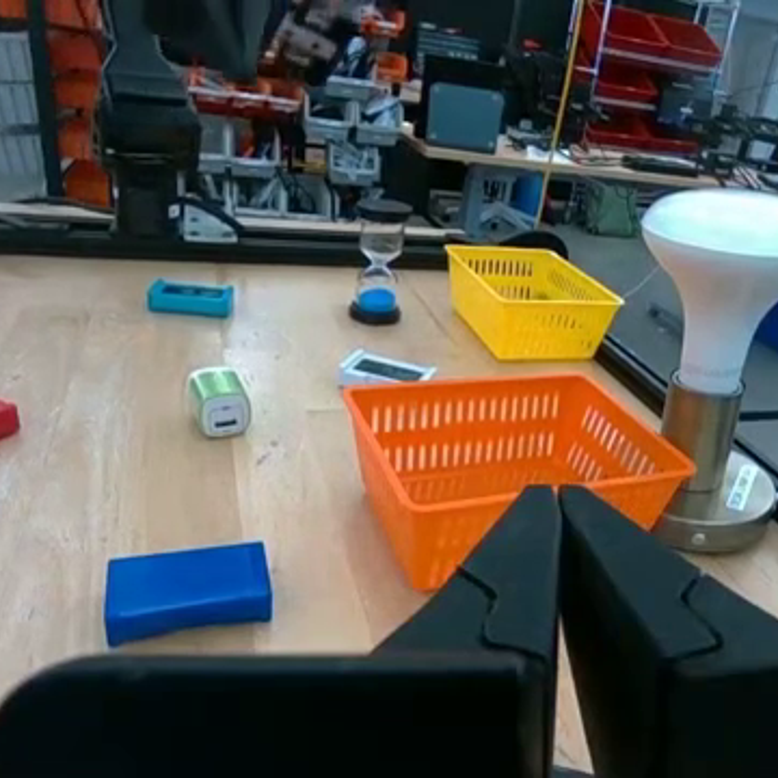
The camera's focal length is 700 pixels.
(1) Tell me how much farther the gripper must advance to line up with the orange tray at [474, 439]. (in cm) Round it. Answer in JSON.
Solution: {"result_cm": 27}
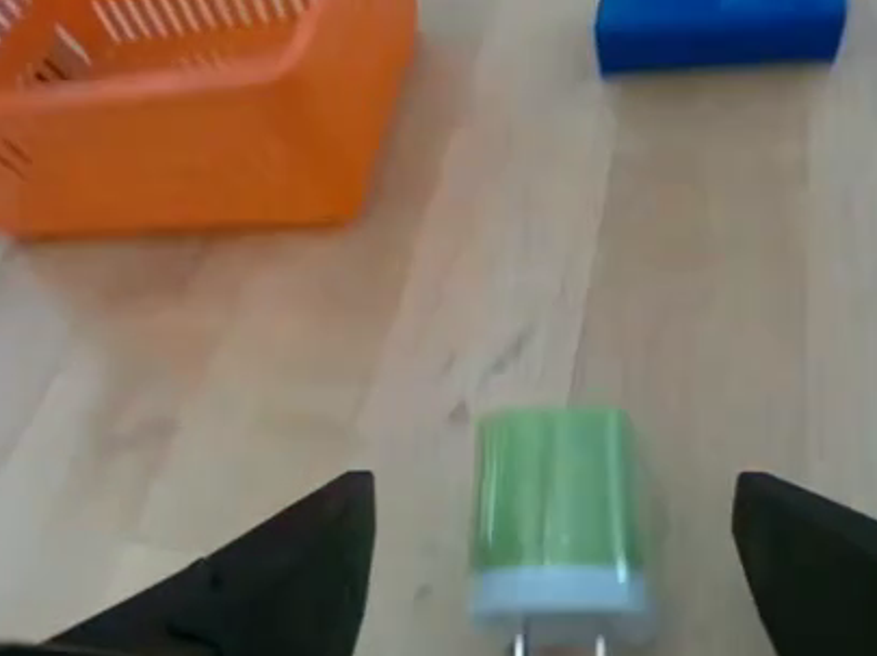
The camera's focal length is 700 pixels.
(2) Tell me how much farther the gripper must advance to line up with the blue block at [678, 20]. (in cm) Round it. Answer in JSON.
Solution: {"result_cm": 10}
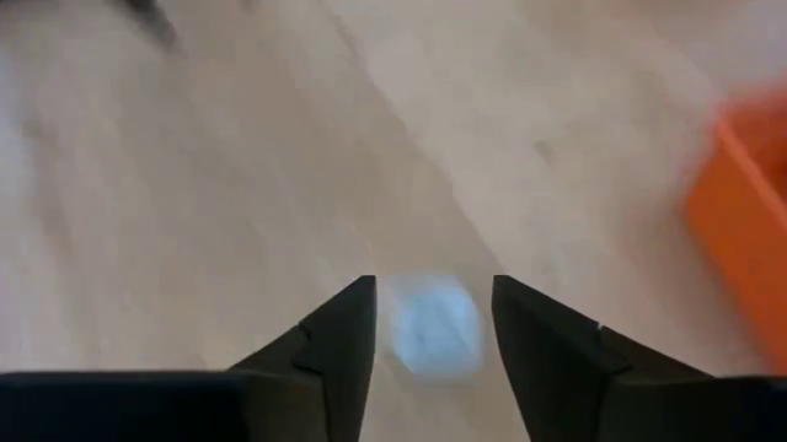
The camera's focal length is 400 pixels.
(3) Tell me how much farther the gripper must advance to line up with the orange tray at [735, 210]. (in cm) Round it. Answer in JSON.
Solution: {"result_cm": 5}
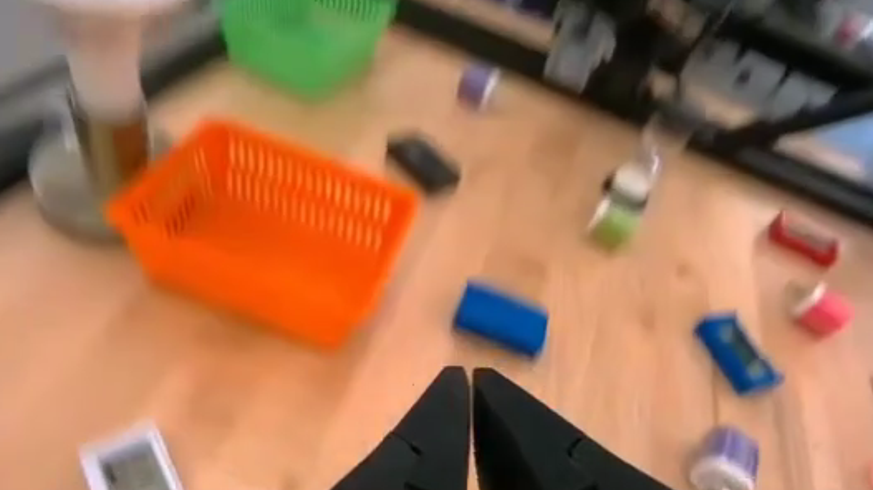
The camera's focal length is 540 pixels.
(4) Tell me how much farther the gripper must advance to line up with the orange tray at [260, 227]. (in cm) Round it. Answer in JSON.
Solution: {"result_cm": 27}
